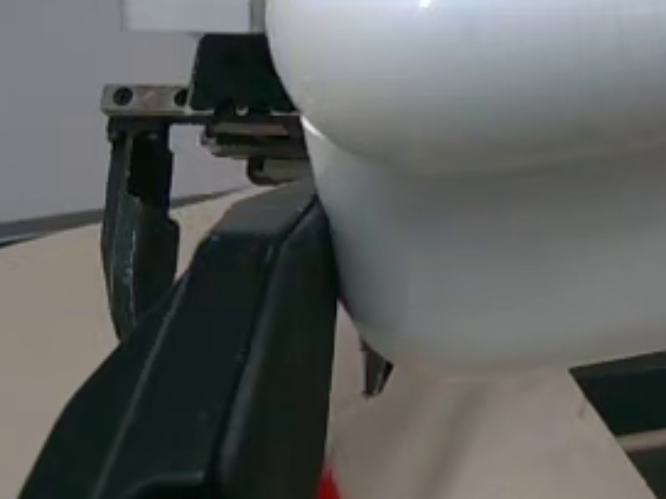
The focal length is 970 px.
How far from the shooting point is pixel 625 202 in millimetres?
86

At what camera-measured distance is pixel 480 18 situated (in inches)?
2.70

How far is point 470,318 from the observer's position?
9.2cm

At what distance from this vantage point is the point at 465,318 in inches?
3.61

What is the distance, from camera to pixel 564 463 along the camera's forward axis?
355mm

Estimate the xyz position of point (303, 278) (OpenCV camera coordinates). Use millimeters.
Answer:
(-2, 3, 89)

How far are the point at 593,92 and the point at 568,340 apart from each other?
30mm

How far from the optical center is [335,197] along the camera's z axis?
0.09 metres

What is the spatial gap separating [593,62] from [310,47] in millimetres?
21

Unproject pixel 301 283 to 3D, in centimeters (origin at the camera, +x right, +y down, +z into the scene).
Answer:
(-0.3, 0.3, 8.8)

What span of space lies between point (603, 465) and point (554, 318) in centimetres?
27.7

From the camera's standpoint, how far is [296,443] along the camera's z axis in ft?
0.26

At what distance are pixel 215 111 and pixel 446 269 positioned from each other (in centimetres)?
20.8

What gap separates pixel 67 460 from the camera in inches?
2.65

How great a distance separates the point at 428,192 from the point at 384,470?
306mm

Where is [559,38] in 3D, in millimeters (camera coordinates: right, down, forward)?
(16, -15, 68)

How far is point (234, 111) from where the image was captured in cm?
29.0

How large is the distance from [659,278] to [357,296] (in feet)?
0.10
